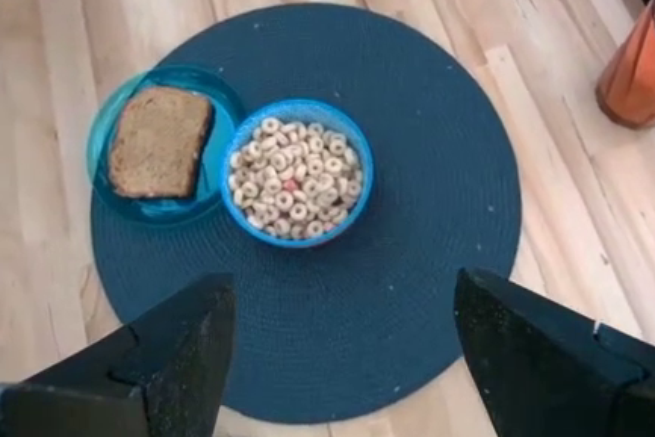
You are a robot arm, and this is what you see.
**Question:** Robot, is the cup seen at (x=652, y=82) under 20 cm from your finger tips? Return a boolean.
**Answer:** False

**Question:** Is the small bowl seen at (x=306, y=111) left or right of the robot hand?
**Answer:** left

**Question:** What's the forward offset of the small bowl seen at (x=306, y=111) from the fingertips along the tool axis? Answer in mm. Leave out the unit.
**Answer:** 306

